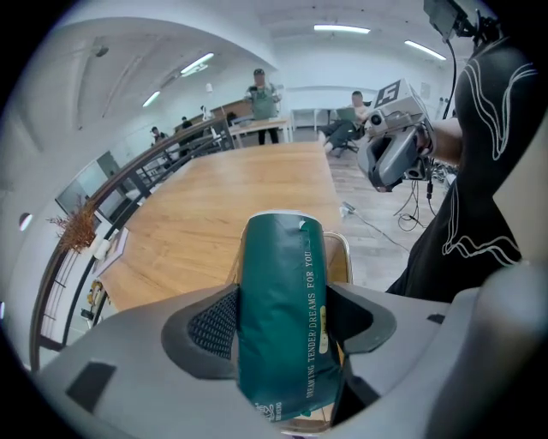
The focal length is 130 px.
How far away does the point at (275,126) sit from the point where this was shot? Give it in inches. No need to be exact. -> 68 inches
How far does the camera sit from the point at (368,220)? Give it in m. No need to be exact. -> 1.25 meters
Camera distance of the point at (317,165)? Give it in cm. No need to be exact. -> 51 centimeters
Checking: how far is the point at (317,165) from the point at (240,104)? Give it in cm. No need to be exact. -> 568 centimeters
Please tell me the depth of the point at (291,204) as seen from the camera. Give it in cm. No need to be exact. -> 36 centimeters
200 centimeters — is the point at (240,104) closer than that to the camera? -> no
